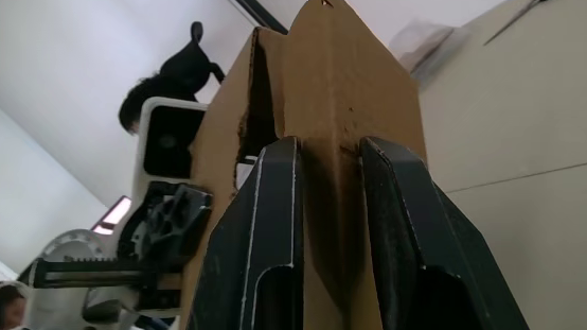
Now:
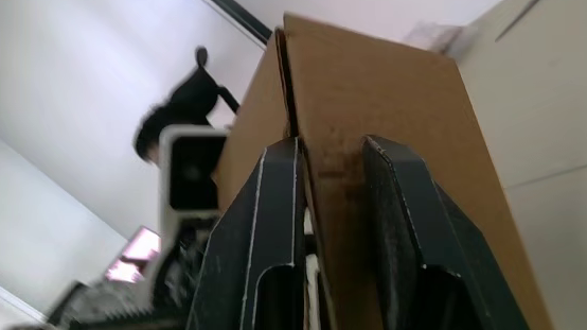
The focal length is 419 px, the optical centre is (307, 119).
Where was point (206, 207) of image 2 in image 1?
[178, 176]
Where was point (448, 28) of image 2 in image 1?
[441, 28]
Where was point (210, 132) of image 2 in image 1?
[190, 104]
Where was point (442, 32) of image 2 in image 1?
[435, 31]
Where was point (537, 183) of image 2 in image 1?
[502, 184]
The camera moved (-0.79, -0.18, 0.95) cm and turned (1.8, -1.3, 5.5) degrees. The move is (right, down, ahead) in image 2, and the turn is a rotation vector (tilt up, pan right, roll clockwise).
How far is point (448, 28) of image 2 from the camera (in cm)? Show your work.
In image 1: (441, 28)
Lens distortion: small
Corrected for the turn = (441, 28) rotated by (-1.8, 1.3, -5.5) degrees = (442, 28)
Shift in x = 442 - 448 = -6 px, too small to triangulate
Depth ≈ 65.2 cm
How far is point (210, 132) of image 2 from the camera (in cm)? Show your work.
In image 1: (190, 104)
Lens distortion: small
Corrected for the turn = (190, 104) rotated by (-1.8, 1.3, -5.5) degrees = (200, 128)
Shift in x = 200 - 210 = -10 px
Pixels from centre = 200 - 307 = -107 px
Depth = (focal length × move right - pixels from centre × move ahead) / shift = (419 × (-0.79) - (-107) × 0.95) / (-10) = (-331.01 - (-101.65)) / (-10) = -229.36 / (-10) = 22.9 cm
